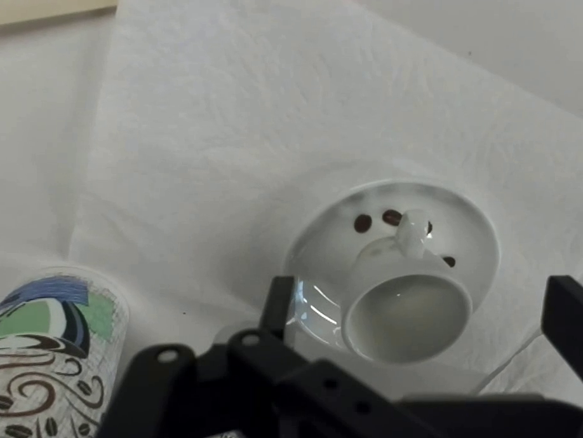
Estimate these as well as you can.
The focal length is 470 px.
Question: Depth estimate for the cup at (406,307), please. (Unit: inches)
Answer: 9.1 inches

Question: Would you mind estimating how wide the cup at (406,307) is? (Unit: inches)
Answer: 2.3 inches

